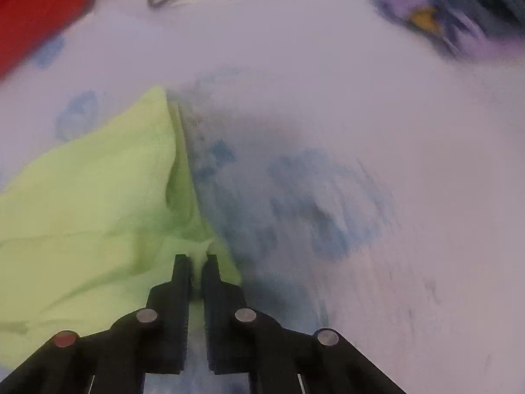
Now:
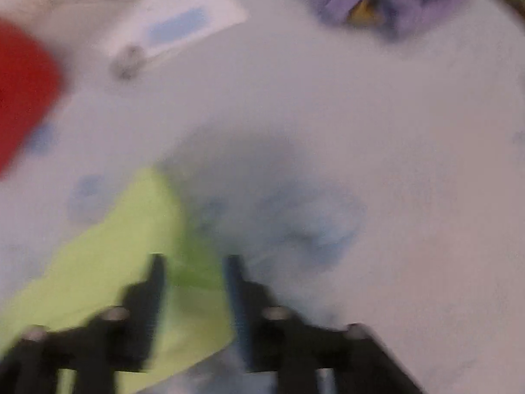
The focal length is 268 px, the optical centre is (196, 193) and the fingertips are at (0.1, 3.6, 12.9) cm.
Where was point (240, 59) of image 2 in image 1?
[288, 17]
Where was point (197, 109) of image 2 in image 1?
[228, 49]
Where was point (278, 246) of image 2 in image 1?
[285, 218]
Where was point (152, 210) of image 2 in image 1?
[146, 138]
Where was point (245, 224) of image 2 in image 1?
[251, 182]
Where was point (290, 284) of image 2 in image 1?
[292, 265]
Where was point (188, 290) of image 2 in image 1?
[167, 239]
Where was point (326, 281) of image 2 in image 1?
[334, 273]
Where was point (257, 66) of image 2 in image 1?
[306, 28]
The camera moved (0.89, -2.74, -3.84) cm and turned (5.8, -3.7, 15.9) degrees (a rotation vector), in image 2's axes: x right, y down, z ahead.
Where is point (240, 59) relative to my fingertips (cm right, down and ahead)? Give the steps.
Same point in image 1: (288, 17)
Lens distortion: too large to triangulate
Estimated depth ≈ 26.9 cm
Right of the camera ≈ 4.9 cm
Down from the camera ≈ -14.9 cm
Offset = (right, down, depth) − fingertips = (4.9, -14.9, 26.9) − (0.1, 3.6, 12.9) = (4.8, -18.5, 14.0) cm
Between the fingers? no
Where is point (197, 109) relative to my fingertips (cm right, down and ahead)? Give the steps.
Same point in image 1: (228, 49)
Lens distortion: too large to triangulate
Estimated depth ≈ 27.4 cm
Right of the camera ≈ 0.1 cm
Down from the camera ≈ -8.9 cm
Offset = (right, down, depth) − fingertips = (0.1, -8.9, 27.4) − (0.1, 3.6, 12.9) = (0.0, -12.5, 14.5) cm
Between the fingers? no
